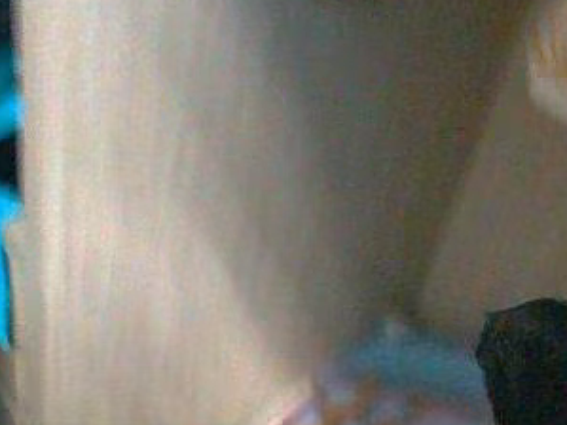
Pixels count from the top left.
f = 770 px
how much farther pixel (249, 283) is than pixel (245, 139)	0.071m.
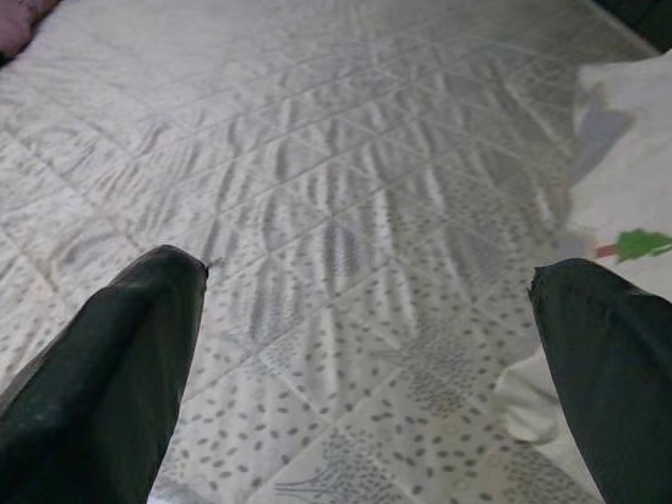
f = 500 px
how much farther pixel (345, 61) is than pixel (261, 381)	0.500m.
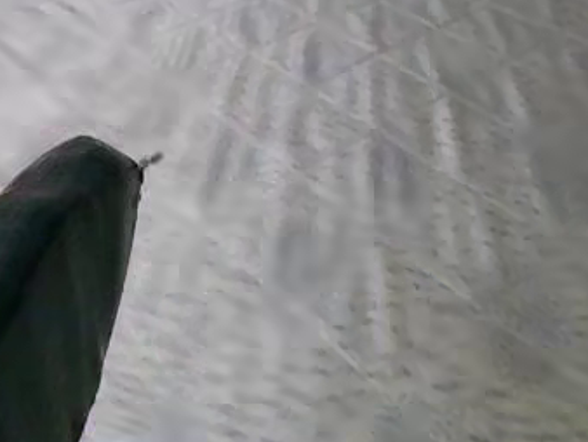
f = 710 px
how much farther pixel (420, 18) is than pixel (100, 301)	0.687m.
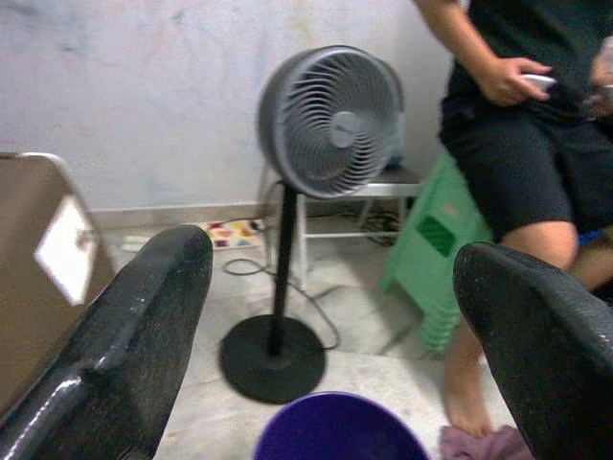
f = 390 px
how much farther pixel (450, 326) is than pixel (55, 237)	0.802m.
